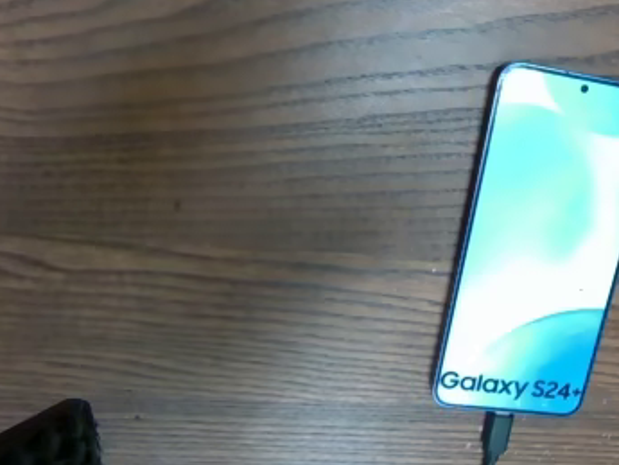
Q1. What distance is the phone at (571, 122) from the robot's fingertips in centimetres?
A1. About 18.8cm

